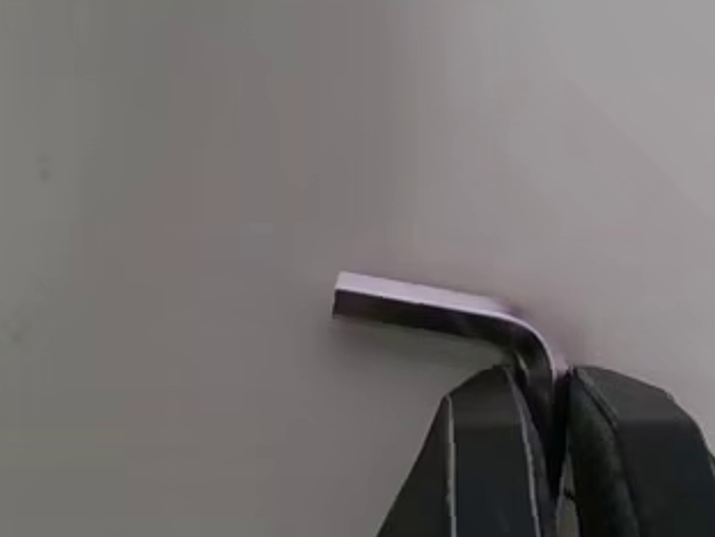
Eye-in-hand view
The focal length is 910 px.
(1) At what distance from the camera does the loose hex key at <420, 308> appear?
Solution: Roughly 9.9 cm.
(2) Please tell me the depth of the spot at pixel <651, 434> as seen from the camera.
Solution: Roughly 7.2 cm.
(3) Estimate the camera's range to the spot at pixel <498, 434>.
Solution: Roughly 7.6 cm.
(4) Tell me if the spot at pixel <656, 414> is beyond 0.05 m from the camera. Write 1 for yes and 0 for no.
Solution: 1
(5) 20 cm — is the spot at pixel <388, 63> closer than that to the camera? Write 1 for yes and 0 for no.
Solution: 1
